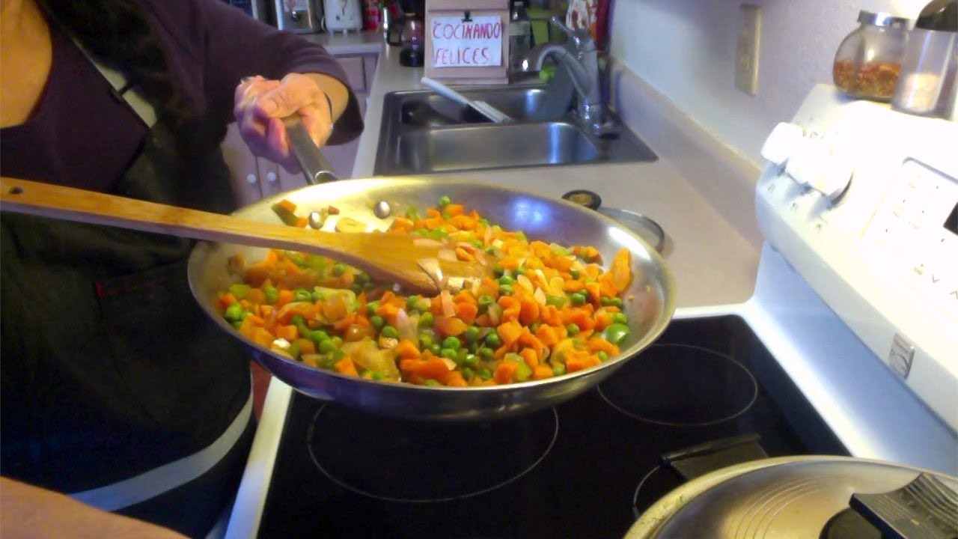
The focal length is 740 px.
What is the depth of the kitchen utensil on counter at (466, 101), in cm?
198.4
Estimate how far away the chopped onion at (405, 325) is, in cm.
75.6
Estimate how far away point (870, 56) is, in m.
0.759
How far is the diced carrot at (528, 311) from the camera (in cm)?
78.7
